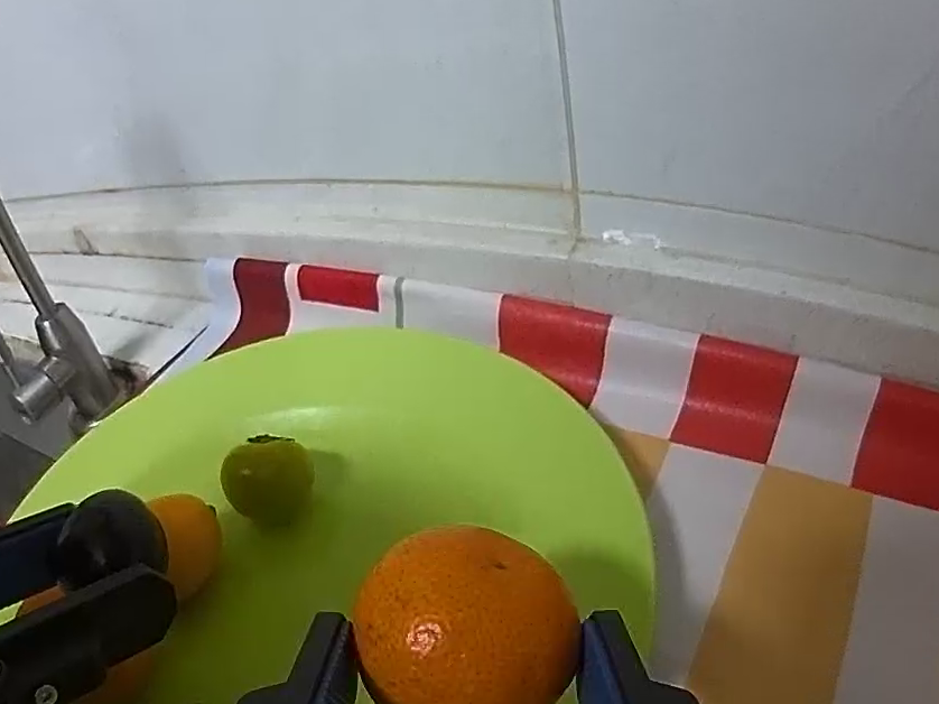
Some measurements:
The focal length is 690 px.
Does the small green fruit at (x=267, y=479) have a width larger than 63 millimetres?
No.
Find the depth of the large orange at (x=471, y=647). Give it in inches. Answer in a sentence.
In camera coordinates, the large orange at (x=471, y=647) has a depth of 4.1 inches.
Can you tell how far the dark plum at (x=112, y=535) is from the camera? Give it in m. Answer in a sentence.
From the lens, the dark plum at (x=112, y=535) is about 0.137 metres away.
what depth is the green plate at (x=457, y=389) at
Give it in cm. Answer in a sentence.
Relative to the camera, the green plate at (x=457, y=389) sits at a depth of 22.7 centimetres.
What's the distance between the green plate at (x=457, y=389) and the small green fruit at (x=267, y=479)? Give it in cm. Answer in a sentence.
The vector from the green plate at (x=457, y=389) to the small green fruit at (x=267, y=479) has a length of 6.9 centimetres.
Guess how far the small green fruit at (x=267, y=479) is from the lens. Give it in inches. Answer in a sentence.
In camera coordinates, the small green fruit at (x=267, y=479) has a depth of 7.9 inches.
